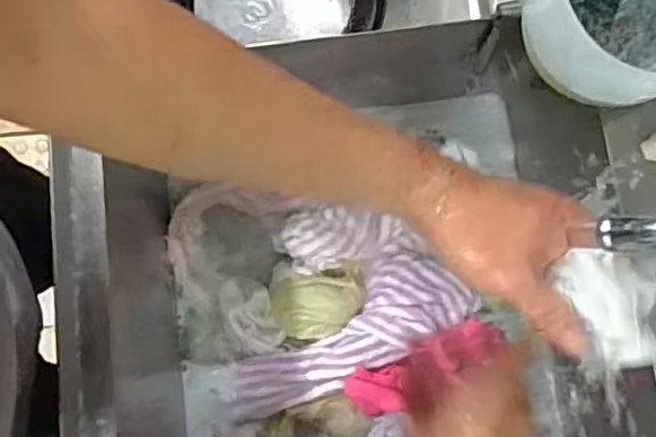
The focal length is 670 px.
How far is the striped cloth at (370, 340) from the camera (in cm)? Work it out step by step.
Edges: (222, 402), (447, 271)
True size: about 32.3 cm
Size in the image = sqrt((447 - 222)^2 + (402 - 271)^2) = 260 px
Distance from the camera = focal length * true size / size in the image = 670 * 32.3 / 260 = 83.2 cm
